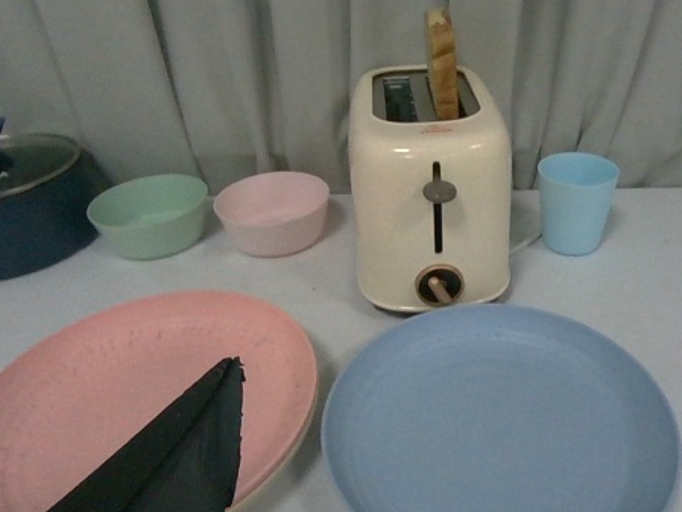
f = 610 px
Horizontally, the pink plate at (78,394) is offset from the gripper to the left.
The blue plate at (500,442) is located 0.328 metres from the end effector's fingertips.
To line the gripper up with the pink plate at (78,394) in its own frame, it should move 0.259 metres left and 0.261 metres down.
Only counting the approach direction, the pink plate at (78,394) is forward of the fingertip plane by 0.246 metres.
